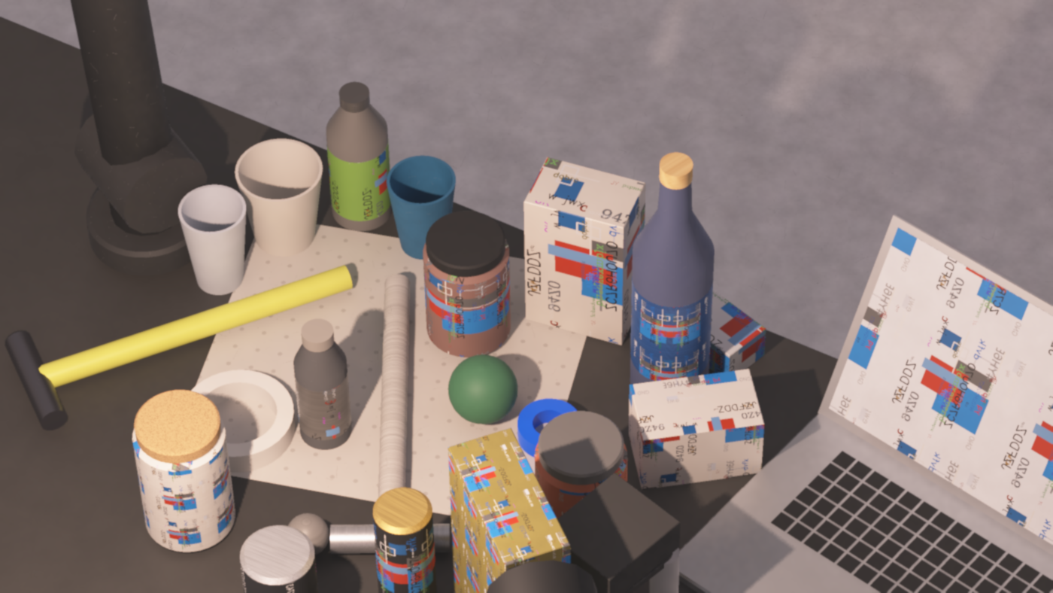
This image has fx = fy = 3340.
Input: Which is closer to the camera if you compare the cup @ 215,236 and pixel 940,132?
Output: The cup @ 215,236.
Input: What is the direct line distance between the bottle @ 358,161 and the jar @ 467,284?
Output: 0.21 meters.
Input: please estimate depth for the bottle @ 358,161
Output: 3.29 meters.
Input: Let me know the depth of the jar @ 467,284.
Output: 3.17 meters.
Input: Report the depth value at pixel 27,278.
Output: 3.33 meters.
